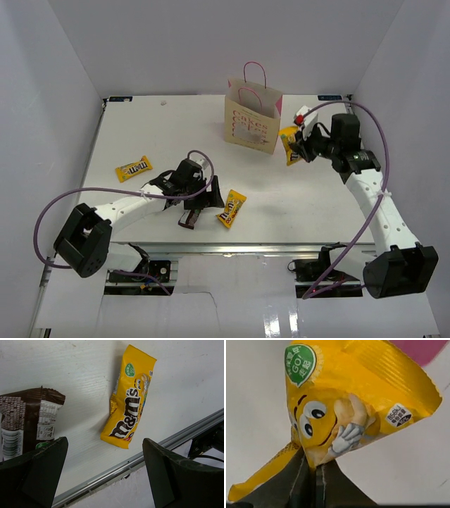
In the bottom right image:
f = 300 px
Query: Distance between the spot at (292, 370) and the crumpled pack at (351, 394) please
(in millimetres)
Result: 26
Query: Distance between the spot at (321, 398) and the spot at (315, 379) please
(in millimetres)
Result: 7
Query: Distance between the spot at (309, 477) and the spot at (243, 461) please
(in millimetres)
Result: 280
Query: Distance between the spot at (323, 486) and the spot at (263, 343) please
(in millimetres)
Result: 332
